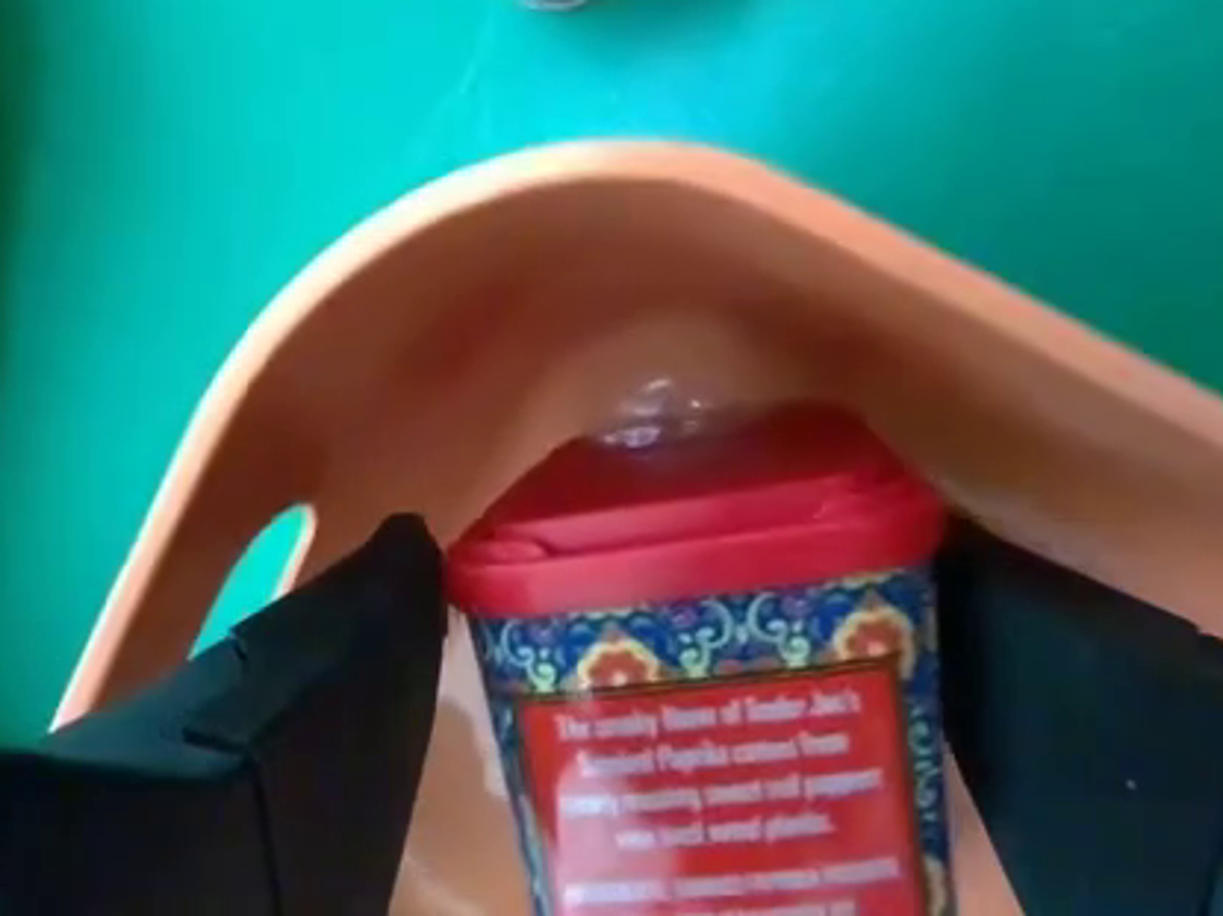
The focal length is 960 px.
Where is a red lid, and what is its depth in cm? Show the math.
Pixel: (696, 531)
Opposite edges: (463, 536), (916, 480)
Size in pixels = sqrt((916 - 463)^2 + (536 - 480)^2) = 456 px
True size ≈ 4.1 cm
Depth = focal length * true size / size in pixels = 960 * 4.1 / 456 = 8.6 cm
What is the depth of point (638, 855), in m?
0.08
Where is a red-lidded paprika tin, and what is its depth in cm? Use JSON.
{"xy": [699, 699], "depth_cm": 8.1}
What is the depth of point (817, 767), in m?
0.08
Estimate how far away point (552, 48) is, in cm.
14.2
